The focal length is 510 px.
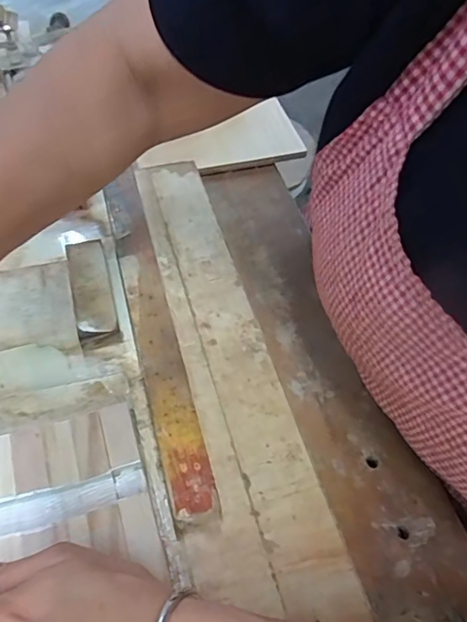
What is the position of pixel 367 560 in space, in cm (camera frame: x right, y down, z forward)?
(8.4, 15.8, 31.7)

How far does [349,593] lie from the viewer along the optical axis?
0.925ft

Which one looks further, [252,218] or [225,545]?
[252,218]

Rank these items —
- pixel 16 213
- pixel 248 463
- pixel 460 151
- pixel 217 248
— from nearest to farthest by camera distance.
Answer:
pixel 460 151 → pixel 16 213 → pixel 248 463 → pixel 217 248

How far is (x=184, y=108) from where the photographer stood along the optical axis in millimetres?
292

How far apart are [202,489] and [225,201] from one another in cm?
29.7

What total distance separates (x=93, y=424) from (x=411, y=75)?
23.9cm

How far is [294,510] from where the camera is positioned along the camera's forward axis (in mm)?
309

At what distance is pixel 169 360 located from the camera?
345 millimetres

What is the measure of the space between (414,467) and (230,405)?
13.4 cm

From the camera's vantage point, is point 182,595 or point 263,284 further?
point 263,284

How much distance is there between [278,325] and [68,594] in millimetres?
264

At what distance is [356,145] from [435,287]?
0.094 meters

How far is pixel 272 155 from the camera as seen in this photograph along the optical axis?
1.740 ft

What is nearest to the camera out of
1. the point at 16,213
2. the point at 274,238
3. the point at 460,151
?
the point at 460,151

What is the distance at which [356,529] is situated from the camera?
0.330 m

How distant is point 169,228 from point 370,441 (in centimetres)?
24.0

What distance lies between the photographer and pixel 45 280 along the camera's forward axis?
0.394 metres

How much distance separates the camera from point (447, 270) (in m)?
0.214

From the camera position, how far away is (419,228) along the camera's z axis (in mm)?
221

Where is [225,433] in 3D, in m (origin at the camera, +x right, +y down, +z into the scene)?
(-0.006, 0.082, 0.336)

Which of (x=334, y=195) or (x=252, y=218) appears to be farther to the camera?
(x=252, y=218)

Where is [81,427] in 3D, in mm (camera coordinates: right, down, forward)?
(-90, 69, 290)
